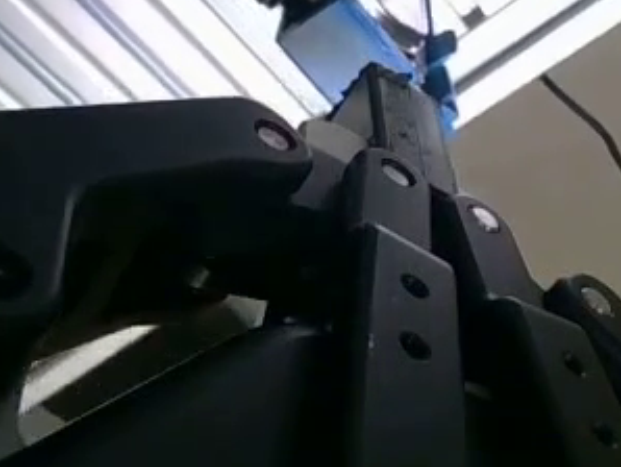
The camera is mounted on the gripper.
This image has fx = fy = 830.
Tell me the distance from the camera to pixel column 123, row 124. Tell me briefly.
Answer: Approximately 0.100 m.
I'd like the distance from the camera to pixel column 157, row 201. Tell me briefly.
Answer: Close to 0.098 m.
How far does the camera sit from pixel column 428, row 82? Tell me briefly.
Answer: Estimated at 0.179 m.
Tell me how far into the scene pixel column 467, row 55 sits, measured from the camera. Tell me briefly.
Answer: Maybe 0.346 m.
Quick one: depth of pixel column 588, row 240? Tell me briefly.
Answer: Around 1.432 m.
